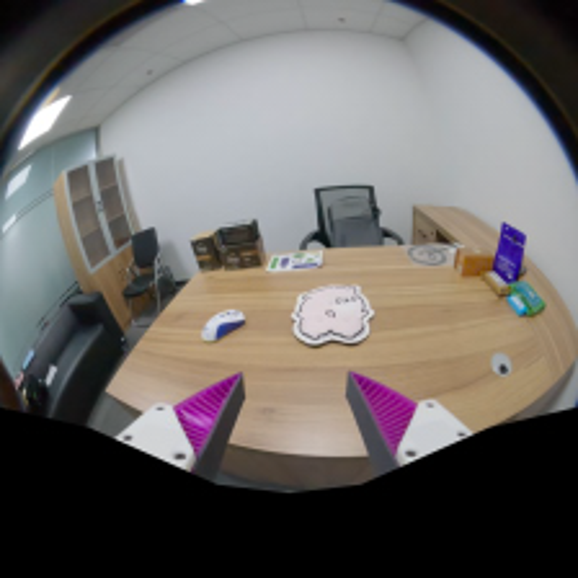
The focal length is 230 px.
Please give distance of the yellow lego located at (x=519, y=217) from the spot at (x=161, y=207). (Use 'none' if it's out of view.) none
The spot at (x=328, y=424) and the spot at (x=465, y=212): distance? 166 cm.
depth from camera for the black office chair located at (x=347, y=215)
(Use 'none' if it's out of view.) 135 cm.
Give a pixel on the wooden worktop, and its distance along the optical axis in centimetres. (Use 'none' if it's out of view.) (x=388, y=362), 39 cm
